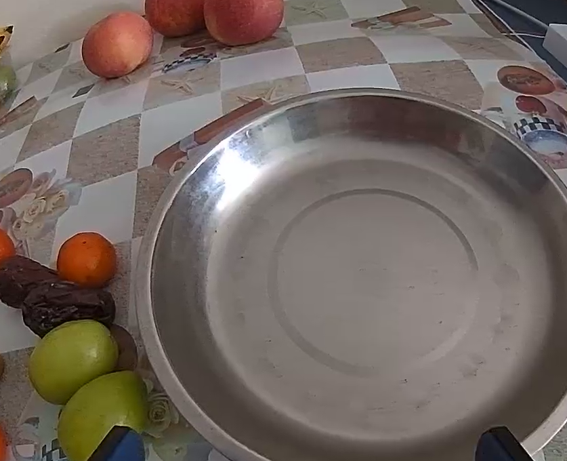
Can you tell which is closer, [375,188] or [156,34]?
[375,188]

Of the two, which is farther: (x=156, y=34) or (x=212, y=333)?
(x=156, y=34)

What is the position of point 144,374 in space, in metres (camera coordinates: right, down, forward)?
(-0.073, 0.072, 0.197)

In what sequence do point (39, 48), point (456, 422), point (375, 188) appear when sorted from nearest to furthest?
point (456, 422)
point (375, 188)
point (39, 48)

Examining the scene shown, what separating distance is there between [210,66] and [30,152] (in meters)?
0.177

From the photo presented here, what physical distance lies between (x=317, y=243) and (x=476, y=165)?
11.0cm

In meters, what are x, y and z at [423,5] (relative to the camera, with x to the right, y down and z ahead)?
(0.145, -0.257, 0.394)

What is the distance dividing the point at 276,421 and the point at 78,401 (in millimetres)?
91

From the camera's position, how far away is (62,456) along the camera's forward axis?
0.173 m

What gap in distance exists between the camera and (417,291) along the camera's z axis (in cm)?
20.3

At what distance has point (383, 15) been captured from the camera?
388 mm

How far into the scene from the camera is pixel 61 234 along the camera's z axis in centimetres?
26.5

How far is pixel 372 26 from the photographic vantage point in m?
0.373

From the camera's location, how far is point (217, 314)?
20.7 cm

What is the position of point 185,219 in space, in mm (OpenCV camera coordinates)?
(-53, -7, 223)

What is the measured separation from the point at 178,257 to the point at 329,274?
3.12 inches

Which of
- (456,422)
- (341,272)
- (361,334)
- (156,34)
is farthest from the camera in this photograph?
(156,34)

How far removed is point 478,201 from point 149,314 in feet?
0.628

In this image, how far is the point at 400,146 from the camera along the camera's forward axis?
25.5 cm

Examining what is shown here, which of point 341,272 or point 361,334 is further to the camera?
point 341,272

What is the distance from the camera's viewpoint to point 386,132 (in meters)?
0.255

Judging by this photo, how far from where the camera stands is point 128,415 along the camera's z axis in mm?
159

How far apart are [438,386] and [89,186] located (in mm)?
267
